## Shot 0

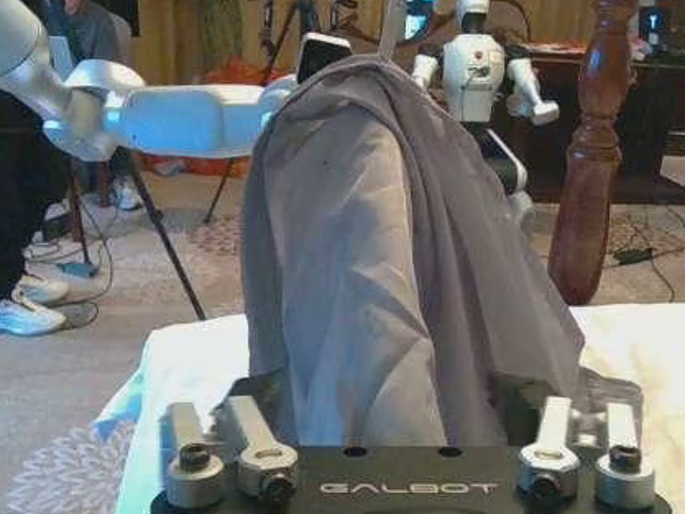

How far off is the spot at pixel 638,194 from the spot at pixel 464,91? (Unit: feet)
4.7
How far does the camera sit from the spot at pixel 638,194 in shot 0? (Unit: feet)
11.9
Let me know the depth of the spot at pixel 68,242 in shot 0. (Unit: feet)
8.9
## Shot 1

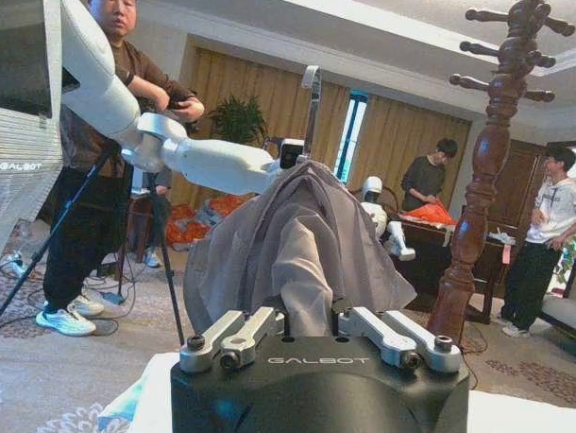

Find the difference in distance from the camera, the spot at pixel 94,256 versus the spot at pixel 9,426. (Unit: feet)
2.0
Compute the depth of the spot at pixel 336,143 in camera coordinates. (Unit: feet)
17.5
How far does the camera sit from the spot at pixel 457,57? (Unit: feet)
12.2
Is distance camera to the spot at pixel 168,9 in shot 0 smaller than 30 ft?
yep
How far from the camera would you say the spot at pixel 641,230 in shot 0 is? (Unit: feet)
10.6
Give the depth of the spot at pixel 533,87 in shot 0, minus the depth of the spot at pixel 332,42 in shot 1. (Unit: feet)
-4.2
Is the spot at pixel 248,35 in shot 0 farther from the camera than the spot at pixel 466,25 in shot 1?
yep
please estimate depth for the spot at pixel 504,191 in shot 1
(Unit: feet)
15.4
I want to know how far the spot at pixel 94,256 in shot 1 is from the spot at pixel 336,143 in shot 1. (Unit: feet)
13.4
